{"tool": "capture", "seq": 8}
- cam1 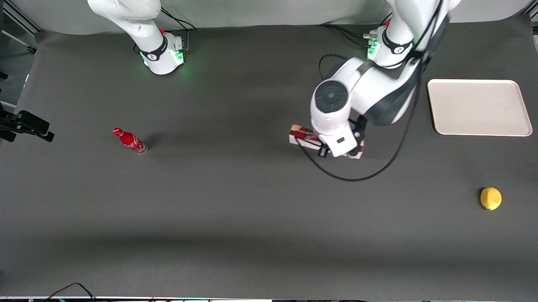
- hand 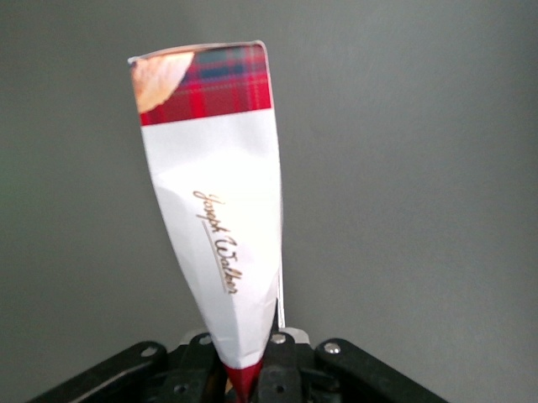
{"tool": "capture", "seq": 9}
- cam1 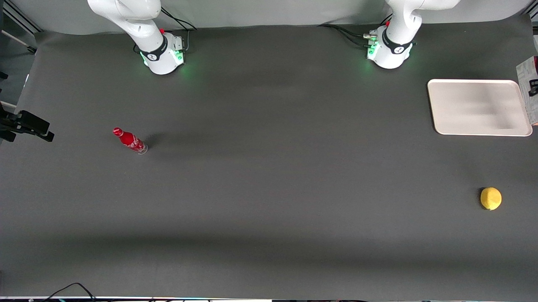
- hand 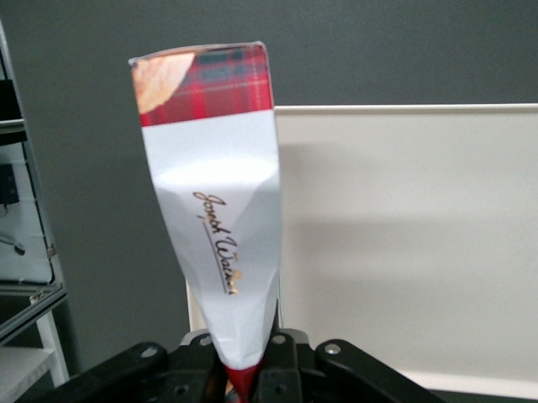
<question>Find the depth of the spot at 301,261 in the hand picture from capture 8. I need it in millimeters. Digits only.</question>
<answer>365</answer>
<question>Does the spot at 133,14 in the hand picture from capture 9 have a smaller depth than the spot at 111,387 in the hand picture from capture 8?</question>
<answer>No.</answer>
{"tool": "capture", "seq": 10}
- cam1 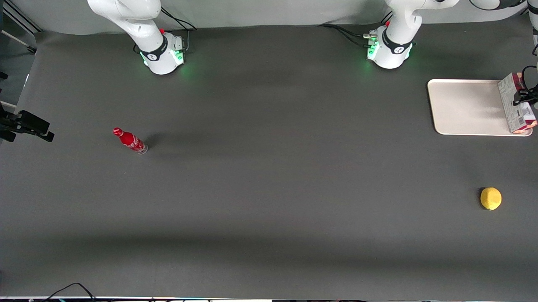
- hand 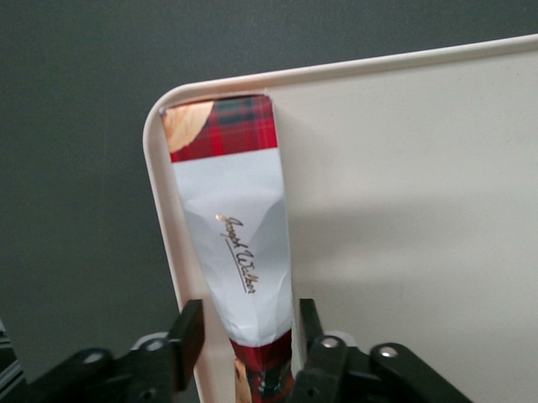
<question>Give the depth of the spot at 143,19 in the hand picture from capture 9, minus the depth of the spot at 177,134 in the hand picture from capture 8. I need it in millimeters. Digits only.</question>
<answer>179</answer>
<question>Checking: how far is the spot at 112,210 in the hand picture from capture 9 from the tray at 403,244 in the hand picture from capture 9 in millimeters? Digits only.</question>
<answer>280</answer>
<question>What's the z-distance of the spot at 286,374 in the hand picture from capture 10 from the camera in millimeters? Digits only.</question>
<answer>157</answer>
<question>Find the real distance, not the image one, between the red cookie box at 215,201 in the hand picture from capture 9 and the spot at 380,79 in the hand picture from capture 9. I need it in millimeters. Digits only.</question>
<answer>223</answer>
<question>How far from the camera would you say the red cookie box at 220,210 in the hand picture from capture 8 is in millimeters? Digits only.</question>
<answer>96</answer>
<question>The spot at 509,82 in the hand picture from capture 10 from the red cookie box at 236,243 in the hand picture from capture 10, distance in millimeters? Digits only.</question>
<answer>162</answer>
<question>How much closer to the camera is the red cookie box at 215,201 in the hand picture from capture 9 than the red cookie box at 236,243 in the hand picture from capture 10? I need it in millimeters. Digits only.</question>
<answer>37</answer>
